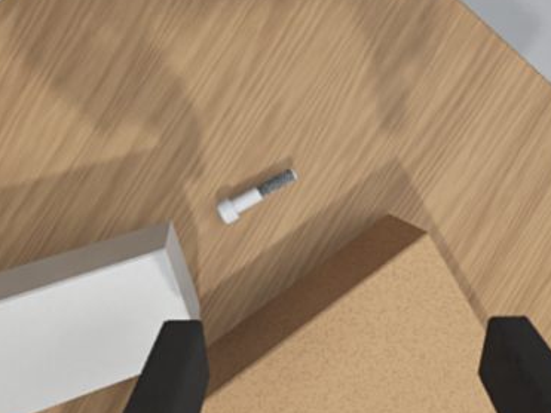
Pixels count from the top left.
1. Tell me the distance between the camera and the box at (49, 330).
Approx. 13.1cm
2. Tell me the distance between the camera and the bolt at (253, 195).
Approx. 16.7cm
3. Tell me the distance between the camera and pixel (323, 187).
Approx. 18.0cm
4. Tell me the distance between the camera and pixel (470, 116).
Approx. 18.6cm
